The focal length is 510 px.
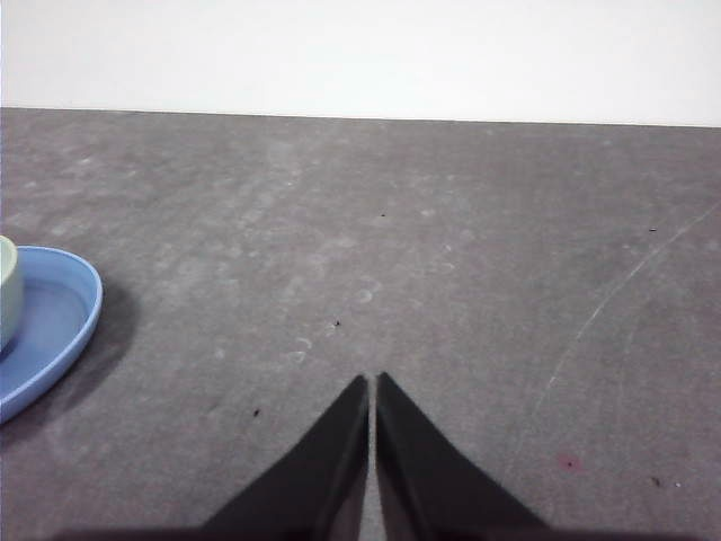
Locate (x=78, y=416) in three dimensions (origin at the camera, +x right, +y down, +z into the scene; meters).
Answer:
(-0.156, 0.079, 0.273)

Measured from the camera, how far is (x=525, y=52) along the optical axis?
63.2cm

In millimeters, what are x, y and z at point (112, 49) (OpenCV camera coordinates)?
(-362, -309, 717)

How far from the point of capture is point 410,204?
1.586 ft

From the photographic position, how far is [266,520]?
0.07 metres

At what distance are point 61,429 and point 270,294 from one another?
0.486ft

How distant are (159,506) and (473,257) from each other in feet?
0.89

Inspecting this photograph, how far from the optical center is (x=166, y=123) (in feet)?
2.35

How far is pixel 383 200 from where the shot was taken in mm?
492

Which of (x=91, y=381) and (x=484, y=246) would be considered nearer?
(x=91, y=381)

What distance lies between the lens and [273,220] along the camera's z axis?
46.3cm

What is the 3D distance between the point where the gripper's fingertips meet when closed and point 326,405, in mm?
161

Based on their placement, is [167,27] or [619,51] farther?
[167,27]

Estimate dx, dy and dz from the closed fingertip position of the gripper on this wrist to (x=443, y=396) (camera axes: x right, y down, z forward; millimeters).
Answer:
(40, 41, 157)

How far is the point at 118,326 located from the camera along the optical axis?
0.34 m

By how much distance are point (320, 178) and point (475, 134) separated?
0.23m

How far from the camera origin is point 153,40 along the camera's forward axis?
27.57 inches

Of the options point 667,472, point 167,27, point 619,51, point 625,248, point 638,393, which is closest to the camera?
point 667,472

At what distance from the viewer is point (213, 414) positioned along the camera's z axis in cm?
27.2

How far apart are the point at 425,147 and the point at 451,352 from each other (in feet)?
1.18

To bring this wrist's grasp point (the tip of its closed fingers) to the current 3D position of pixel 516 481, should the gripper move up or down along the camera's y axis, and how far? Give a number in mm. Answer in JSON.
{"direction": "down", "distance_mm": 68}

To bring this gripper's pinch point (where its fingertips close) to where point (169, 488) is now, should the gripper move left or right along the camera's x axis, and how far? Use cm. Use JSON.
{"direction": "left", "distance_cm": 9.3}

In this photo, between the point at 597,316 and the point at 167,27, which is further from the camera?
the point at 167,27

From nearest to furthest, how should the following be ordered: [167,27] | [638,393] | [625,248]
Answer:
1. [638,393]
2. [625,248]
3. [167,27]

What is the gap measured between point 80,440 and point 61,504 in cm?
3.7

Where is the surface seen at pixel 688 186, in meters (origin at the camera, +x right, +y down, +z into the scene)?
(0.311, -0.080, 0.497)

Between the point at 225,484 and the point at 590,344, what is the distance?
222mm
